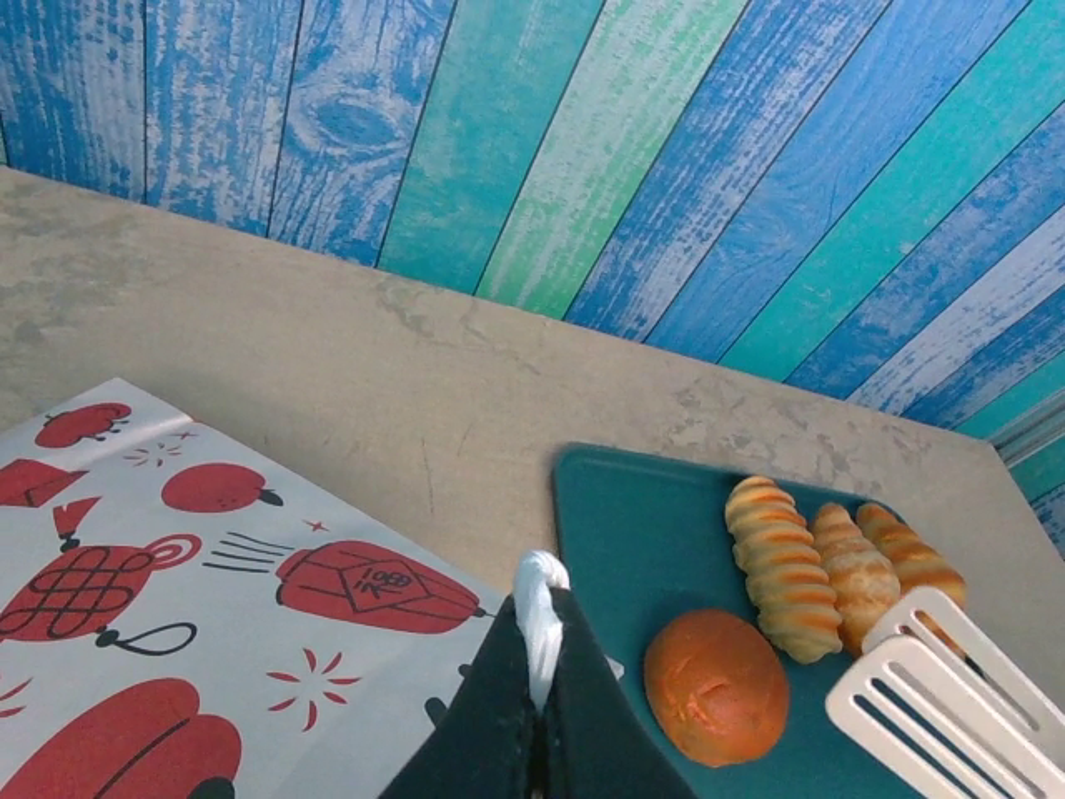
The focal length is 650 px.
* **width of the round bun seen at (716, 686) in scene:** 88 millimetres
* **depth at the round bun seen at (716, 686):** 387 millimetres
